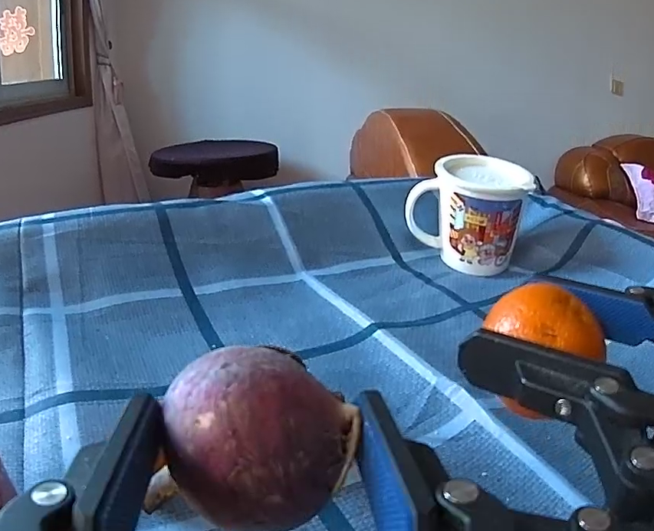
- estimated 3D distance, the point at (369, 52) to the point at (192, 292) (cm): 225
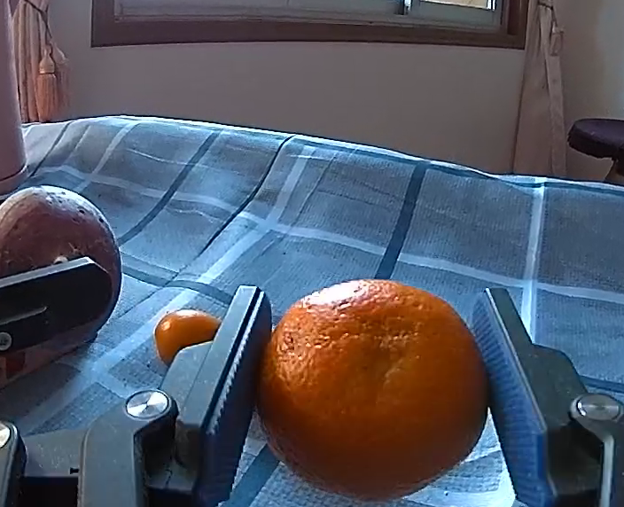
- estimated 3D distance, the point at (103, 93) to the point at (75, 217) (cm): 121
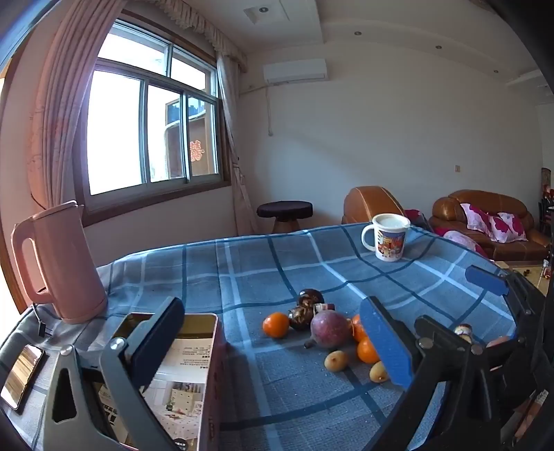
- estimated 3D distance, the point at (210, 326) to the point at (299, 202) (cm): 219
